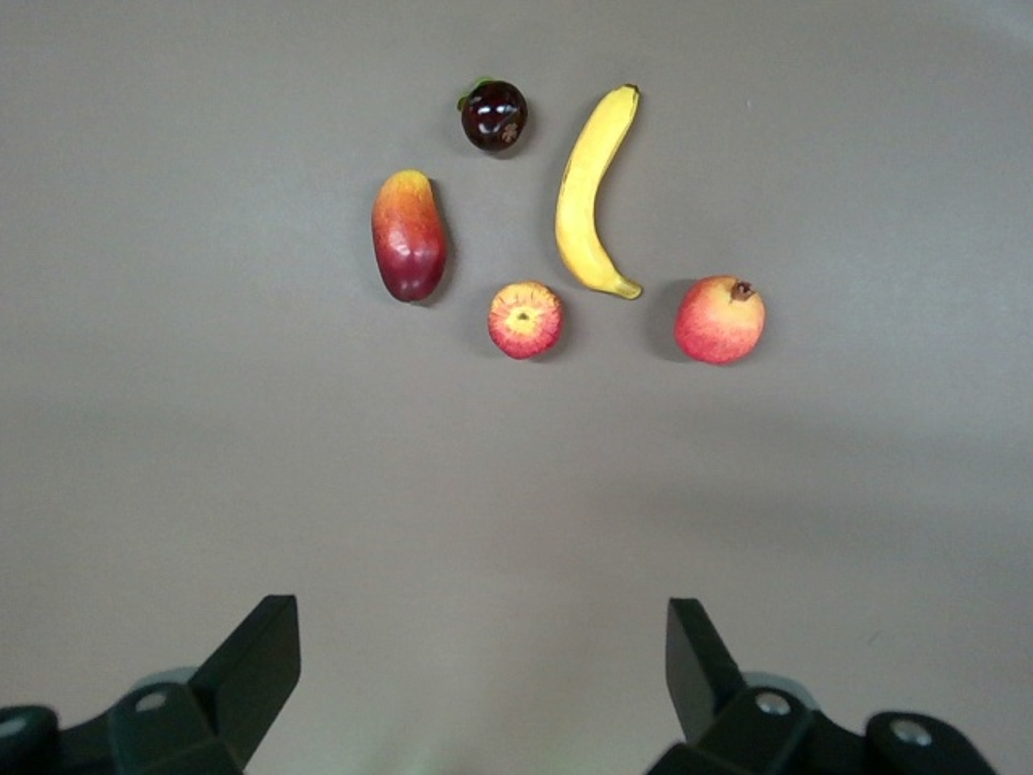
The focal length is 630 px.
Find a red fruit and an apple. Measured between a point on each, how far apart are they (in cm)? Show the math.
Red fruit: pixel (410, 251), depth: about 57.3 cm
Apple: pixel (719, 323), depth: about 53.5 cm
Gap across the image: about 28.0 cm
Depth gap = 57.3 - 53.5 = 3.8 cm
Distance = sqrt(gap across the image^2 + depth gap^2) = sqrt(28.0^2 + 3.8^2) = 28.3 cm
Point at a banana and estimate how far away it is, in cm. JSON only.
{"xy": [601, 138], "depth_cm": 56.0}
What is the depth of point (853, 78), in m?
0.567
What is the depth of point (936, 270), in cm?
58.2
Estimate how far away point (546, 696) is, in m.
0.675
